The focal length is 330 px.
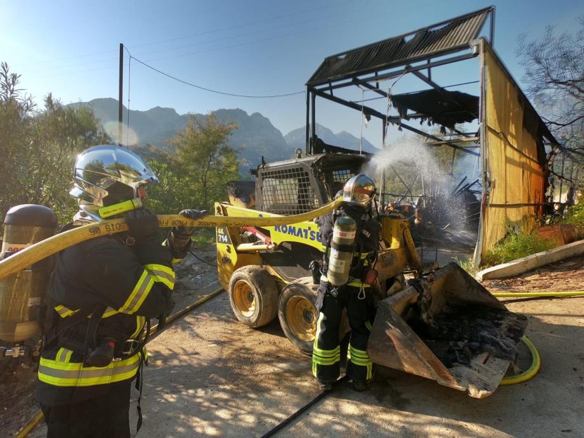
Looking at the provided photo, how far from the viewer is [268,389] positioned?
3.26m

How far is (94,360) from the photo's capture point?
158 cm

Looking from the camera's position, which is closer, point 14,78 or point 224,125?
point 14,78

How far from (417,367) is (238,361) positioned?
208 centimetres

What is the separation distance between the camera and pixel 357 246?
316cm

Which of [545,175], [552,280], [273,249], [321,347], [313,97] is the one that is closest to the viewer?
[321,347]

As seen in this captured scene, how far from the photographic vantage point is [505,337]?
10.5ft

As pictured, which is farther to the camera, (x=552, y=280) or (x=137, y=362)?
(x=552, y=280)

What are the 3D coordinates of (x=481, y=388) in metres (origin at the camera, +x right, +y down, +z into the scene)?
(1.46, 1.31, 2.53)

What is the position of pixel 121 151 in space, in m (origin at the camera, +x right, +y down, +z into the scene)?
(-1.01, -0.40, 1.93)

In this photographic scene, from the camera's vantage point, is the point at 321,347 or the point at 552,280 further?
the point at 552,280

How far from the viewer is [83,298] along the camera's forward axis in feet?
5.33

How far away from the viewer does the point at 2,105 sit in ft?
15.1

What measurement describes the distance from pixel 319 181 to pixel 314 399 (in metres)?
2.30

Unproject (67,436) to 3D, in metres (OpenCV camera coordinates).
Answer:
(-1.10, 1.06, 1.60)

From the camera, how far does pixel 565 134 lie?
1415cm

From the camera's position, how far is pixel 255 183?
4.95 metres

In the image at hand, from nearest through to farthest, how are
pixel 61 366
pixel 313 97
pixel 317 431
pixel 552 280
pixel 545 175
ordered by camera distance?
pixel 61 366, pixel 317 431, pixel 552 280, pixel 313 97, pixel 545 175

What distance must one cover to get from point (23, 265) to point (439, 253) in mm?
9810

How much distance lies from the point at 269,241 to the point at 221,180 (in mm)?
10482

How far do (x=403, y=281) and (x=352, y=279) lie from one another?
1.12 m

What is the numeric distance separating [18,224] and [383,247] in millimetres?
3469

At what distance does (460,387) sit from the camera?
99.8 inches
